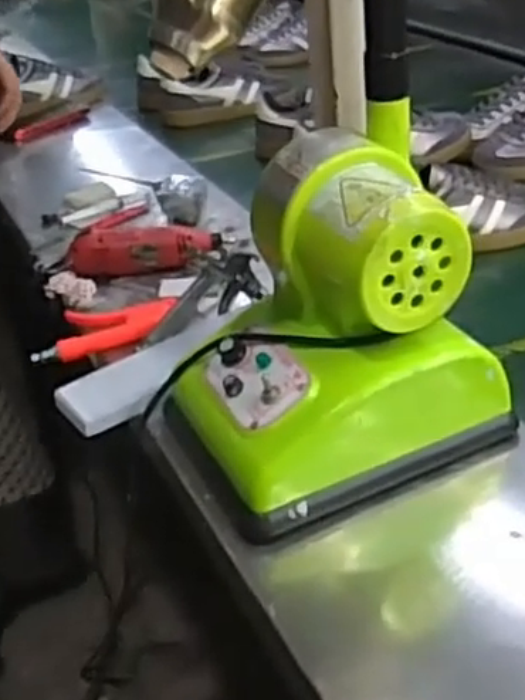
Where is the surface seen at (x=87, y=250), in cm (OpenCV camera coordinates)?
(-19.1, -10.9, 97.6)

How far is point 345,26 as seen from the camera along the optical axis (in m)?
0.687

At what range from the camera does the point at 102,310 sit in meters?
0.950

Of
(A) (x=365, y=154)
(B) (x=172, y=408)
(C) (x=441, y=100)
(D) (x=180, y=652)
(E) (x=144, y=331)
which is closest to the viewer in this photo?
(A) (x=365, y=154)

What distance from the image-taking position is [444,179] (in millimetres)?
1019

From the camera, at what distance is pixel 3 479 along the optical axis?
1.292 meters

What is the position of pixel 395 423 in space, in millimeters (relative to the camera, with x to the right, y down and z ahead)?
(97, 53, 659)

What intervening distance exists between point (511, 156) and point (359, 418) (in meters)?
0.717

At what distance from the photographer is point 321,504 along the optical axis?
0.648 metres

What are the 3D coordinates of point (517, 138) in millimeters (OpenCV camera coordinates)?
(360, -298, 1223)

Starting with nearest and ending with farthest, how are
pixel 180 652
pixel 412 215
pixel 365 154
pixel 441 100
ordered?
pixel 412 215, pixel 365 154, pixel 180 652, pixel 441 100

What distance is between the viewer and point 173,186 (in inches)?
42.66

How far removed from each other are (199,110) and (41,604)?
870 mm

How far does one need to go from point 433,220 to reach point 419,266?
34 mm

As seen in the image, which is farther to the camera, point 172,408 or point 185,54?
point 172,408

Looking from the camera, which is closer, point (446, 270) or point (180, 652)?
point (446, 270)

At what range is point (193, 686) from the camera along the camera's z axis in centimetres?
135.9

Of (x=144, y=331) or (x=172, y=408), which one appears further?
(x=144, y=331)

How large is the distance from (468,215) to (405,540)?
42.3cm

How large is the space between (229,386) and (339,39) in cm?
29.1

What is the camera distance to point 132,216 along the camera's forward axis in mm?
1135

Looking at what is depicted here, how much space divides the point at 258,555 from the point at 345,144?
0.310m

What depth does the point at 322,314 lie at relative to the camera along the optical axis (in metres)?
0.699
